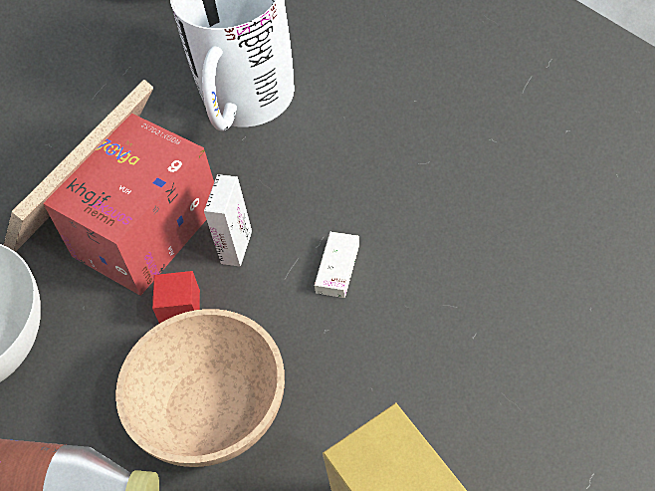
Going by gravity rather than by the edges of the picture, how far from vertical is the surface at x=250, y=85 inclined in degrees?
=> 2
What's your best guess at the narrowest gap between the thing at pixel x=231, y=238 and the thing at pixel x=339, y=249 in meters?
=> 0.064
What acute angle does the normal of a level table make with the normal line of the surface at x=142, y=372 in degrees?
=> 66
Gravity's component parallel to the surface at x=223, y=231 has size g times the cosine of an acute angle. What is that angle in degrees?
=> 0
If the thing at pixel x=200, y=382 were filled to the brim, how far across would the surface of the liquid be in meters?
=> 0.105
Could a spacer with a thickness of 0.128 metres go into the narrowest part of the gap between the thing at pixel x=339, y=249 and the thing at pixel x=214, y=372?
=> no
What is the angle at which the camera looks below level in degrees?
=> 55
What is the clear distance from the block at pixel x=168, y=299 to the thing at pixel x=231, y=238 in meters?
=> 0.028
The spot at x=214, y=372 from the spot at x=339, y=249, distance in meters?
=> 0.133
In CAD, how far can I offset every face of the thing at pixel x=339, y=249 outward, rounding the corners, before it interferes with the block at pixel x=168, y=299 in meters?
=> 0.089
